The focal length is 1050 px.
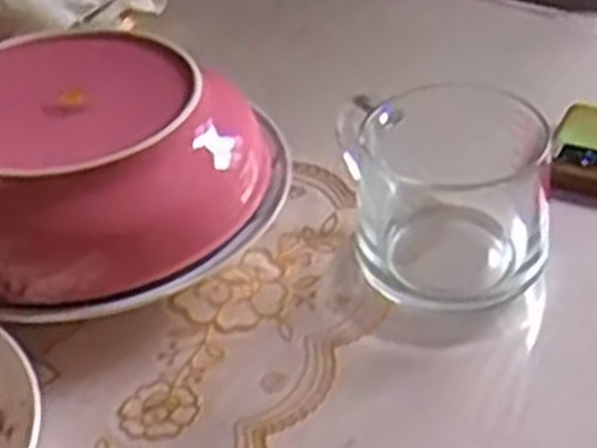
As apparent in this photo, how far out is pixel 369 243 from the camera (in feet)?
1.652

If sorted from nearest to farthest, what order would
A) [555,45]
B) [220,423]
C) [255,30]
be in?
[220,423] < [555,45] < [255,30]

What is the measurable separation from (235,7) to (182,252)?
0.340 metres

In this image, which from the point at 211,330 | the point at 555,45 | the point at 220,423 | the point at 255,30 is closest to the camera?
the point at 220,423

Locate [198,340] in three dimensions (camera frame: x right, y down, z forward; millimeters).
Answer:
(-47, 55, 501)

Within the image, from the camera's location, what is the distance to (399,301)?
0.500 meters

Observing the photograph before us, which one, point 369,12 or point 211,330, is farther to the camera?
point 369,12

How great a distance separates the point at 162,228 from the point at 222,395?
0.292ft

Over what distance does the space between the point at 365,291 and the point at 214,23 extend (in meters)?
0.350

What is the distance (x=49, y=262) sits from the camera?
48.8 centimetres

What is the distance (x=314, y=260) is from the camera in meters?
0.543

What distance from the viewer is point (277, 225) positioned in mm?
566

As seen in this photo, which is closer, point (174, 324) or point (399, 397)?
point (399, 397)

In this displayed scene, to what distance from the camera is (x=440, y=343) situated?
0.483 m

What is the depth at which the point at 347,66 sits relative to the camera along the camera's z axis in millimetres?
708

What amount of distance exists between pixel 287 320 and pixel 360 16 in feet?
0.954

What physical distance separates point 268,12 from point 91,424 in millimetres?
403

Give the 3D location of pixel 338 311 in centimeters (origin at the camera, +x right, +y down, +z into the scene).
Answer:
(1.9, 4.3, 51.1)

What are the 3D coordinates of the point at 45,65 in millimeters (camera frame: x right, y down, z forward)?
(-123, -77, 539)

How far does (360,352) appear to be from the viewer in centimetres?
48.4

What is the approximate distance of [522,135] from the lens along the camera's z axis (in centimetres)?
49.7

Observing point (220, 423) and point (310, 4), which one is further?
point (310, 4)

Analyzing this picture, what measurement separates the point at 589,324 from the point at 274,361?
0.494ft
